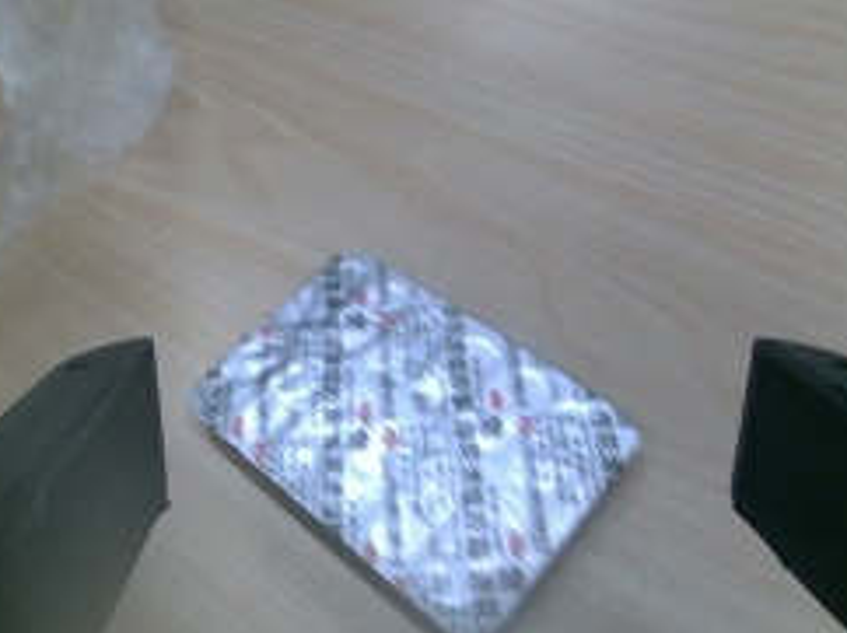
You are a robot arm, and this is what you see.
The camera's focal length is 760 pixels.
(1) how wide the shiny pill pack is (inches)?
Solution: 2.4 in
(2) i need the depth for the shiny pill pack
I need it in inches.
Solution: 6.4 in
